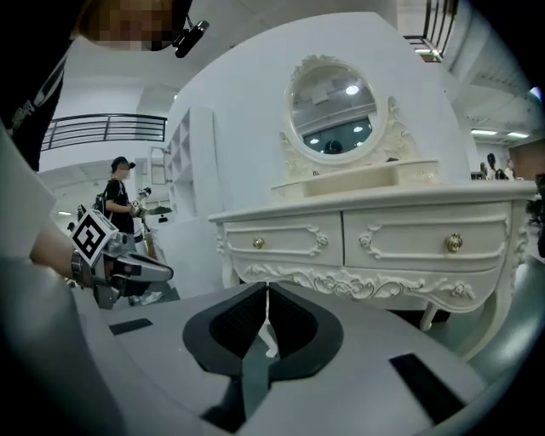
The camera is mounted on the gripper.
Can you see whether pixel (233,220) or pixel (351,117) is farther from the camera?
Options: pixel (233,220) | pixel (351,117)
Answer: pixel (351,117)
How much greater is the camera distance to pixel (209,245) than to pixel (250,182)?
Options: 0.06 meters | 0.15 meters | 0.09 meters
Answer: 0.15 meters
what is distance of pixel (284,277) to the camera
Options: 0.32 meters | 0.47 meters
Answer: 0.32 meters
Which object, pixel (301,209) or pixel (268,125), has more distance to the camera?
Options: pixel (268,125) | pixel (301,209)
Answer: pixel (268,125)
